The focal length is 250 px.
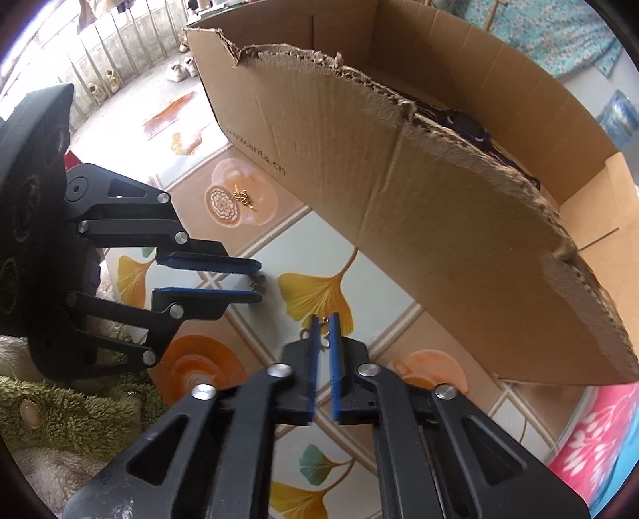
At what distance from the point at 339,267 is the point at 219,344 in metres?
0.098

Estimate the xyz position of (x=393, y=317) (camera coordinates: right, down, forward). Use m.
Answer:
(0.044, 0.036, 0.156)

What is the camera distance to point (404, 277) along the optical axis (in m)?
0.148

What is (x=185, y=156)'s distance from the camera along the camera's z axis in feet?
0.659

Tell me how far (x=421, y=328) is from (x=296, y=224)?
0.377 feet

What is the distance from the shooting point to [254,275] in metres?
0.164

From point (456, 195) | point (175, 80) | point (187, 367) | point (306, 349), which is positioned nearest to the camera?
point (456, 195)

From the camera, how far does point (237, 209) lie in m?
0.181

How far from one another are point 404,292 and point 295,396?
11.2 centimetres

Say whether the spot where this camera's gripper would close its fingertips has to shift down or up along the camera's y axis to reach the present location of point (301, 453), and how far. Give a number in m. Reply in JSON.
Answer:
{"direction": "down", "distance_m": 0.087}

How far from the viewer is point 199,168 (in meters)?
0.195

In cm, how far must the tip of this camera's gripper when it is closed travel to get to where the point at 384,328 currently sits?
4.4

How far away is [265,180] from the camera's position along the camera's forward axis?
19.0 cm

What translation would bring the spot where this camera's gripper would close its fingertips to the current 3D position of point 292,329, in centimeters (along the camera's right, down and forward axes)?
(-2.3, 0.6, 2.3)

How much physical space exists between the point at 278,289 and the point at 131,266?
0.142 meters

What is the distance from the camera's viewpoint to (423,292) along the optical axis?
5.65 inches

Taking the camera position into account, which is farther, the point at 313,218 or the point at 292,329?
the point at 313,218

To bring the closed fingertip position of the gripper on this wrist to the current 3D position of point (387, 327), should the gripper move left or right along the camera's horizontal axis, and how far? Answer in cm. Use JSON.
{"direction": "right", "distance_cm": 3.9}

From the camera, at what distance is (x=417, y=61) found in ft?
0.586

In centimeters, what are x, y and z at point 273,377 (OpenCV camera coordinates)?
(-1.8, 3.9, 7.5)

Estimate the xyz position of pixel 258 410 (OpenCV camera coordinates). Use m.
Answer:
(-0.020, 0.042, 0.059)

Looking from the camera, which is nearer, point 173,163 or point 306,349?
point 306,349

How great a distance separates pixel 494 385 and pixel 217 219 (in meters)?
0.252

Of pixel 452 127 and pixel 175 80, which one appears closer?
pixel 452 127

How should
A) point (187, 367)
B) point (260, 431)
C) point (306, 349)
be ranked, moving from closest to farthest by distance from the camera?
1. point (260, 431)
2. point (306, 349)
3. point (187, 367)

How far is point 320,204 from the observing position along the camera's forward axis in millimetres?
163

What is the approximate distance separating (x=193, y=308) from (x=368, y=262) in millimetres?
117
